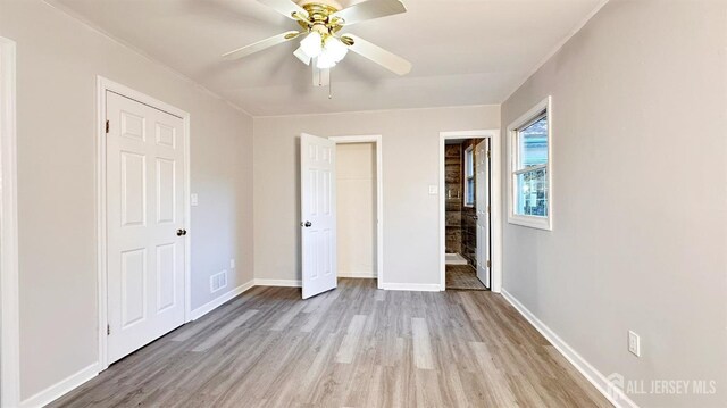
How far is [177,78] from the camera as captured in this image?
2855 millimetres

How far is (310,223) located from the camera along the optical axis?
146 inches

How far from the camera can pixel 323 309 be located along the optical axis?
10.8ft

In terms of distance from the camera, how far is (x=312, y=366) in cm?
216

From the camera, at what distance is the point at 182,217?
289cm

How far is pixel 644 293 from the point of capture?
1547 millimetres

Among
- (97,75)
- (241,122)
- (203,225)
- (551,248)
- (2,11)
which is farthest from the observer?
(241,122)

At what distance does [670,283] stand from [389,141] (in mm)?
3082

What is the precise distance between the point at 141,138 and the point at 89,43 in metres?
0.68

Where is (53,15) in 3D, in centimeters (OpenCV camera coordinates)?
(-188, -115, 184)

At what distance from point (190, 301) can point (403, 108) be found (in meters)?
3.27

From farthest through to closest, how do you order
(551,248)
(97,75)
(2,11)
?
1. (551,248)
2. (97,75)
3. (2,11)

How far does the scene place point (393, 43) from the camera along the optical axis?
2.30 metres

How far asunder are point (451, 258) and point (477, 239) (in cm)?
144

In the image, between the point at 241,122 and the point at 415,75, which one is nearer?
the point at 415,75

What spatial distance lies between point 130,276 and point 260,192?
6.92 ft

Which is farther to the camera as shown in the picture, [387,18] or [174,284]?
[174,284]

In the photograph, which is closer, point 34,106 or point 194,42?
point 34,106

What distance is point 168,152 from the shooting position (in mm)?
2732

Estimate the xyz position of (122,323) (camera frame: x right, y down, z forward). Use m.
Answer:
(-1.81, 0.89, 2.27)

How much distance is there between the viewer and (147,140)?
8.22 feet

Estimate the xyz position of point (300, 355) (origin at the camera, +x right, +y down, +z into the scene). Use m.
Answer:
(-0.48, 1.15, 2.32)

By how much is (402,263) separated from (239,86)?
9.29 ft
